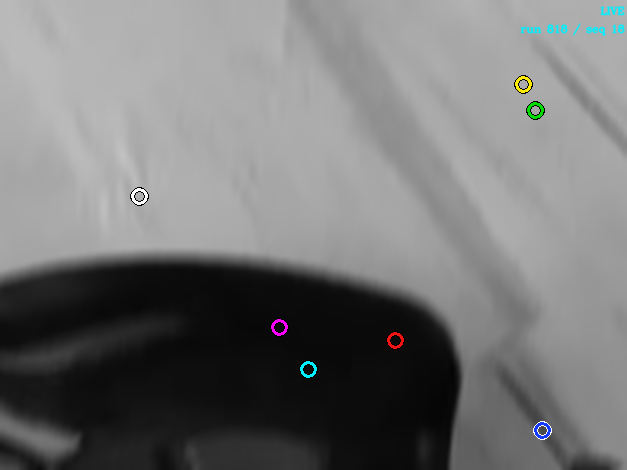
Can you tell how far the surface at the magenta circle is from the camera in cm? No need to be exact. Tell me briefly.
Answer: Depth: 11 centimetres.
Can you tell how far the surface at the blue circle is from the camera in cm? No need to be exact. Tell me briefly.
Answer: Depth: 12 centimetres.
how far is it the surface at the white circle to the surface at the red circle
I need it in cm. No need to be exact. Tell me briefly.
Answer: 5 centimetres or so.
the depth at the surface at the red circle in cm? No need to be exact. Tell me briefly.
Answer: It's about 11 centimetres away.
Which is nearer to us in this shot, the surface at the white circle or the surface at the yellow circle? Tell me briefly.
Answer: the surface at the yellow circle
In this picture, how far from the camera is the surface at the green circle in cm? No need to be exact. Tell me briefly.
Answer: Estimated at 12 centimetres.
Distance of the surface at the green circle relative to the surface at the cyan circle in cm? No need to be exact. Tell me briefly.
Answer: ~4 centimetres
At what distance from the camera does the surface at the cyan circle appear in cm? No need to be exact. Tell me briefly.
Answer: Looks like 11 centimetres.
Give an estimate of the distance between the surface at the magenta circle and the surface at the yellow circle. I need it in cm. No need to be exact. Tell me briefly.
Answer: Around 4 centimetres, point to point.
